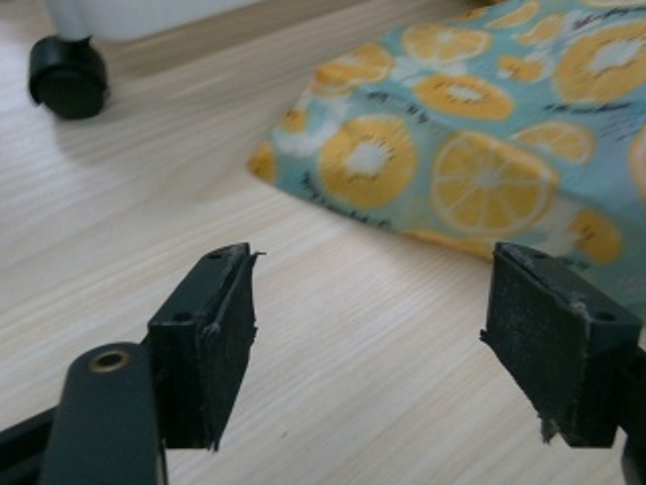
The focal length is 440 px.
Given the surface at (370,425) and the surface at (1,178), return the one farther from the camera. The surface at (1,178)
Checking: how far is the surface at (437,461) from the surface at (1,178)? 231 millimetres
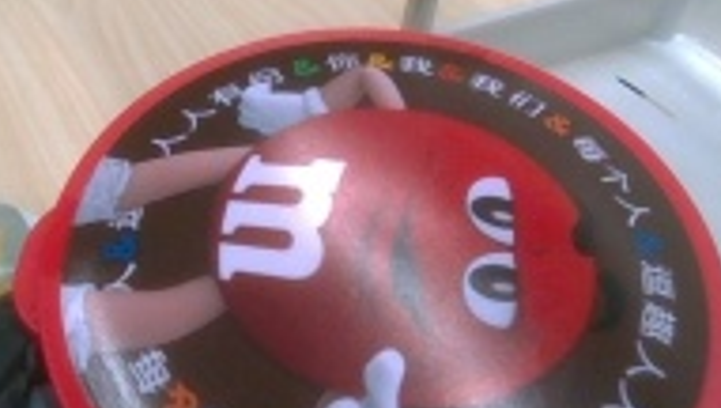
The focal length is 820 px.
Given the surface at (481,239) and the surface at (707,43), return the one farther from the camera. The surface at (707,43)
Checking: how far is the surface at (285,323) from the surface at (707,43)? 406 millimetres
